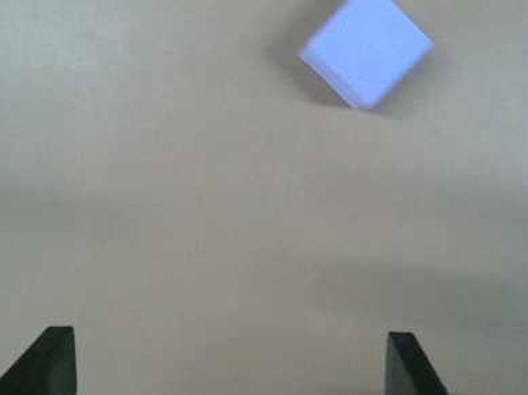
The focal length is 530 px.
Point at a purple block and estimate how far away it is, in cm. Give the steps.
Location: (367, 44)
Opposite edges: (333, 16), (399, 79)
Size in the image = √((399 - 333)² + (79 - 16)²) = 91 px
True size ≈ 6.0 cm
Distance = focal length · true size / size in the image = 530 · 6.0 / 91 = 34.9 cm
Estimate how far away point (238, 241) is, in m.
0.424
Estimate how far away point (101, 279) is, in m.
0.426
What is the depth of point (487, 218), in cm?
42.3
